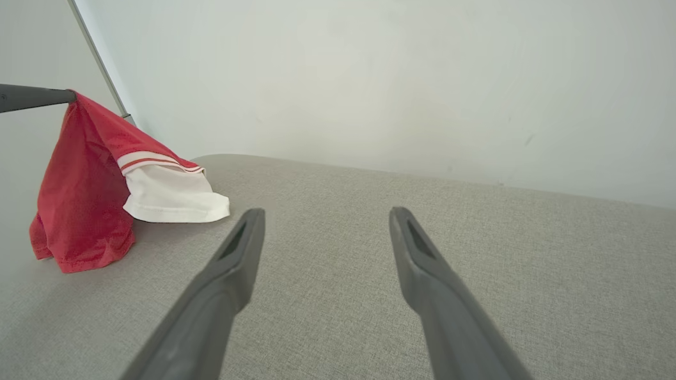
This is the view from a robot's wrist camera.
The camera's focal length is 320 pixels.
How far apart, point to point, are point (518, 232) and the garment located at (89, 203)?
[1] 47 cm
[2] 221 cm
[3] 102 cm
1
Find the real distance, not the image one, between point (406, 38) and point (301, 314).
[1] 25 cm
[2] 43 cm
2
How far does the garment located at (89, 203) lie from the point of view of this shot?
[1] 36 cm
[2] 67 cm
1
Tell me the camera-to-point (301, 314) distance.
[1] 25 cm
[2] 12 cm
1
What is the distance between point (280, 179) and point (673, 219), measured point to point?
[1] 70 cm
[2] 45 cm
2
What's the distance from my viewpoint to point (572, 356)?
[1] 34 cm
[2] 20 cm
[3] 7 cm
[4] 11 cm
2
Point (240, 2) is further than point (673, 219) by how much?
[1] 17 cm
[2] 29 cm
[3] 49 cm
2
